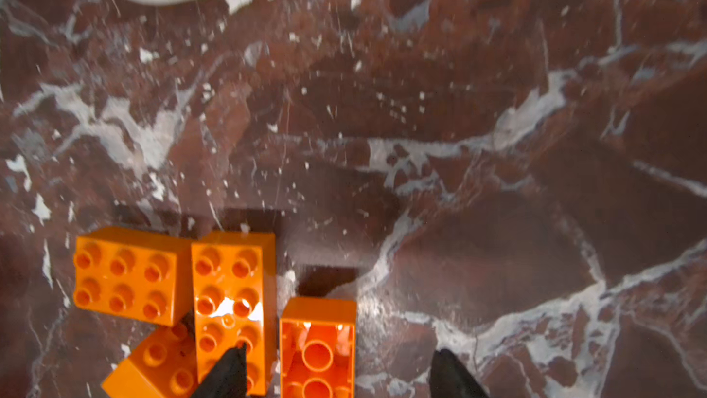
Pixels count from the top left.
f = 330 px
If the image were rotated 180 degrees in its own plane, which side of the glossy studded orange brick near (133,265) would the orange lego near (318,322) be on, left or right?
1: right 2: left
2
If the glossy studded orange brick near (133,265) were nudged slightly leftward in the image, would it get farther sideways from the orange lego near (318,322)?
1: yes 2: no
1
